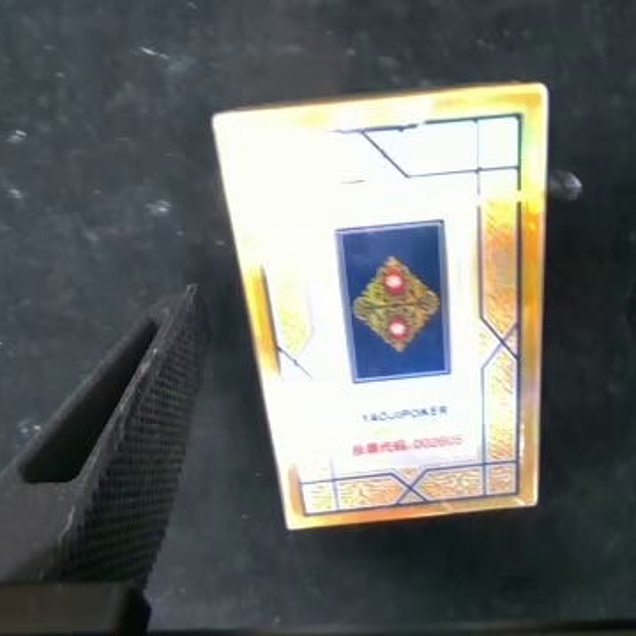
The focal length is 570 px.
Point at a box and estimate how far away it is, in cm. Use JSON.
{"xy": [386, 184], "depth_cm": 10.8}
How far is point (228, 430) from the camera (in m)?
0.15
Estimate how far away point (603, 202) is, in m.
0.13
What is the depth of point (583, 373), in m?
0.14
